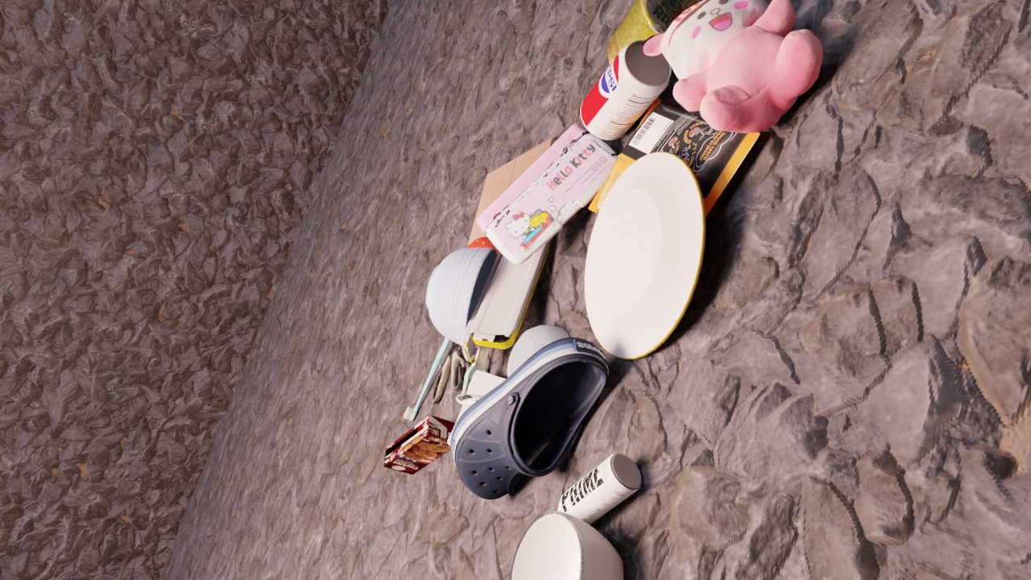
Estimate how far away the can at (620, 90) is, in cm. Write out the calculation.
Opposite edges: (658, 55), (596, 137)
Physical size: about 12.9 cm
Size in the image = sqrt((658 - 596)^2 + (137 - 55)^2) = 103 px
Focal length: about 740 px
Depth = focal length * physical size / size in the image = 740 * 12.9 / 103 = 92.7 cm
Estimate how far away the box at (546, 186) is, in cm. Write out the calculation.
Opposite edges: (494, 248), (604, 142)
Physical size: about 20.9 cm
Size in the image = sqrt((604 - 494)^2 + (248 - 142)^2) = 153 px
Depth = focal length * physical size / size in the image = 740 * 20.9 / 153 = 101.1 cm
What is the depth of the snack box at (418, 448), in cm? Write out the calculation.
Opposite edges: (388, 468), (453, 422)
Physical size: about 12.0 cm
Size in the image = sqrt((453 - 388)^2 + (468 - 422)^2) = 80 px
Depth = focal length * physical size / size in the image = 740 * 12.0 / 80 = 111.0 cm
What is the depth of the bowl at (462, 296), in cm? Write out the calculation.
Opposite edges: (488, 248), (449, 340)
Physical size: about 14.4 cm
Size in the image = sqrt((488 - 449)^2 + (340 - 248)^2) = 100 px
Depth = focal length * physical size / size in the image = 740 * 14.4 / 100 = 106.6 cm
